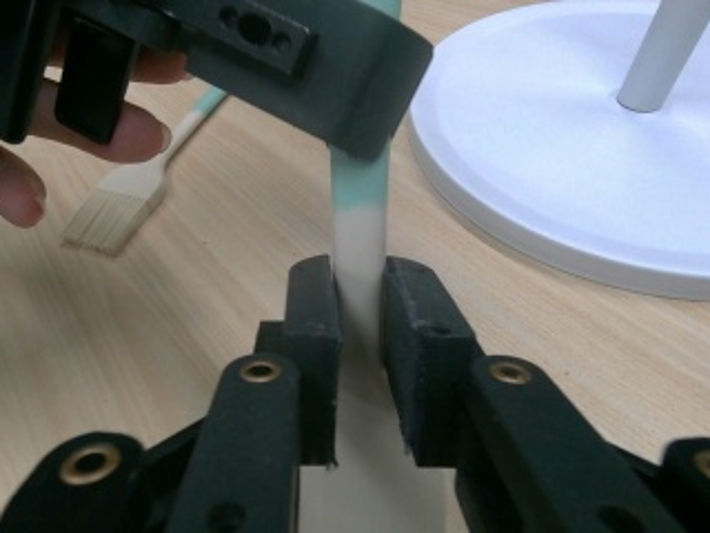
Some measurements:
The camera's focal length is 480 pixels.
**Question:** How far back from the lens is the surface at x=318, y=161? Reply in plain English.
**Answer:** It's roughly 23.2 centimeters from the lens.

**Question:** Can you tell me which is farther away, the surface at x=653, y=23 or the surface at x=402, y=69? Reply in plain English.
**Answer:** The surface at x=653, y=23 lies farther out.

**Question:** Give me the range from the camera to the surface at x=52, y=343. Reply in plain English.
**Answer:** About 17.3 centimeters from the camera.

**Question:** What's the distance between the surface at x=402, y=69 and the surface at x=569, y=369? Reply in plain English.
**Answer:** Roughly 12.0 centimeters.

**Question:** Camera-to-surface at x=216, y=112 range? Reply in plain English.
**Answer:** I'd say 26.3 centimeters.

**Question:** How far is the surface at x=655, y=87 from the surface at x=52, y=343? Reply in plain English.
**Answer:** About 26.9 centimeters, straight-line.

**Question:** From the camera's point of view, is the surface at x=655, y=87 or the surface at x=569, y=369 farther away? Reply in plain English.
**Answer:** The farther one is the surface at x=655, y=87.

